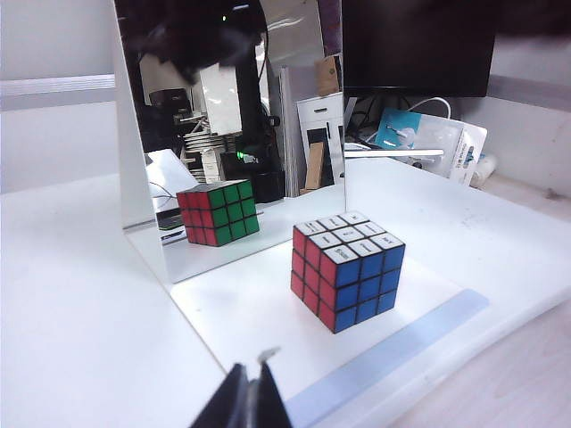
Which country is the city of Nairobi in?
Kenya

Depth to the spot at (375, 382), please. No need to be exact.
Roughly 24 centimeters.

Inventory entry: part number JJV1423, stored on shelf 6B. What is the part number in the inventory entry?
JJV1423

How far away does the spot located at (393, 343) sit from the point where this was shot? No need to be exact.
Roughly 27 centimeters.

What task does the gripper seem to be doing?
Reaching for a puzzle cube

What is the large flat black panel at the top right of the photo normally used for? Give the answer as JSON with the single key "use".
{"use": "displaying images or video"}

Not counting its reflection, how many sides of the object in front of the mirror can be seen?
Three

